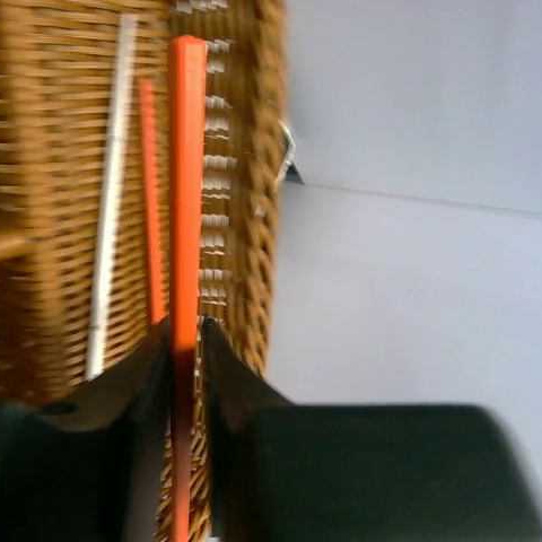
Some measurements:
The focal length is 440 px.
Question: Along the viewing direction, how far away is the orange chopstick at pixel (181, 112) in centimeters?
Answer: 8.5

